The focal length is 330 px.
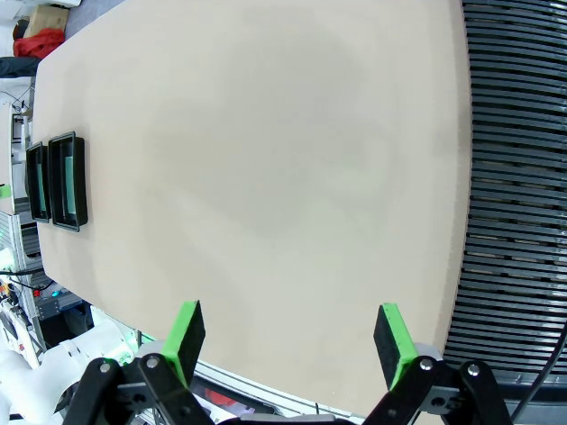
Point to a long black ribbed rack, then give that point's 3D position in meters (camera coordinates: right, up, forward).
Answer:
(520, 176), at (0.196, 0.031, 0.216)

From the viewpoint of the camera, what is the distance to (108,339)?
0.756 meters

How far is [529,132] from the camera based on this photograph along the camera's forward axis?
205 millimetres

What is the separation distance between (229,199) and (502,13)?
352mm

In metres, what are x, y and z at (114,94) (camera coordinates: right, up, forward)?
(-0.284, 0.200, 0.465)

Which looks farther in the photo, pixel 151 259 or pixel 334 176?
pixel 151 259

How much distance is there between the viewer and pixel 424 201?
0.279m

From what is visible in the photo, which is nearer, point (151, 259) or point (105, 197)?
point (151, 259)

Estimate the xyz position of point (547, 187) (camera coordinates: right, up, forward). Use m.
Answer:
(0.221, 0.022, 0.206)

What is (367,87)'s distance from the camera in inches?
11.33

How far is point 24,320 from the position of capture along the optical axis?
1383mm

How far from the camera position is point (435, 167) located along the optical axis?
0.886 ft

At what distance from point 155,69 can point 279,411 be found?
657mm

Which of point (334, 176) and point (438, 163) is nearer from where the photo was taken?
point (438, 163)

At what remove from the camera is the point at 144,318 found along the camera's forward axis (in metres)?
0.505

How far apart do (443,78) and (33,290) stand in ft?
7.298

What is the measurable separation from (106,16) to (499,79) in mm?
626

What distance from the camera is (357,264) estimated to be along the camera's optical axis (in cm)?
31.8
